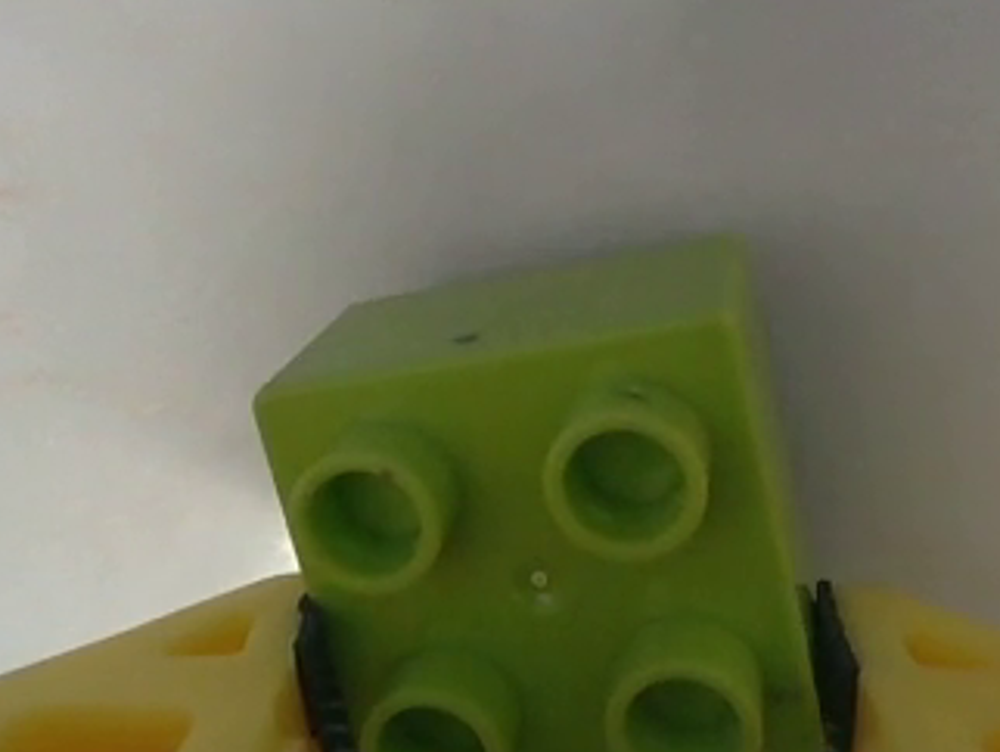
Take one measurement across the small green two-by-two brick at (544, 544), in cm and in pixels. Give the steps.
True span ~ 3.2 cm
Opposite edges: (309, 587), (786, 500)
Span in the image = sqrt((786 - 309)**2 + (587 - 500)**2) = 485 px
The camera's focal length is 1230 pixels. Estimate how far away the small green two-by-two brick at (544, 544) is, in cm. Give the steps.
Distance from the camera = focal length * true span / span in the image = 1230 * 3.2 / 485 = 8.1 cm
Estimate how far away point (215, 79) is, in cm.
10.6
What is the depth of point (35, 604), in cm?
12.0
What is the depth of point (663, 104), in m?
0.098
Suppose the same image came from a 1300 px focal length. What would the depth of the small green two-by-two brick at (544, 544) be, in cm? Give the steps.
Distance from the camera = focal length * true span / span in the image = 1300 * 3.2 / 485 = 8.6 cm
